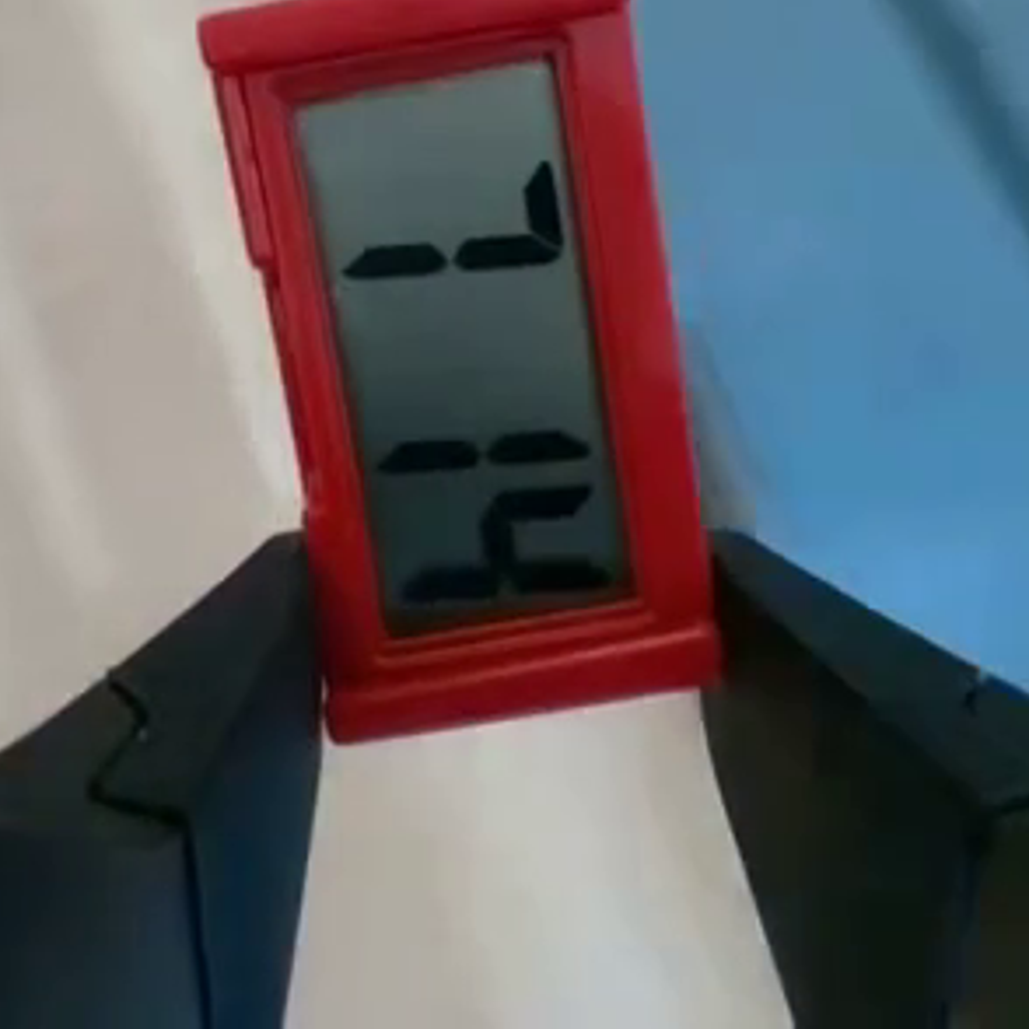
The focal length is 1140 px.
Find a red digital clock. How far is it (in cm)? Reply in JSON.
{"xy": [432, 117], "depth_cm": 9.3}
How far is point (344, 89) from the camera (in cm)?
9.3
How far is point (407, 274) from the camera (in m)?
0.095
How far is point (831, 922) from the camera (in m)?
0.077
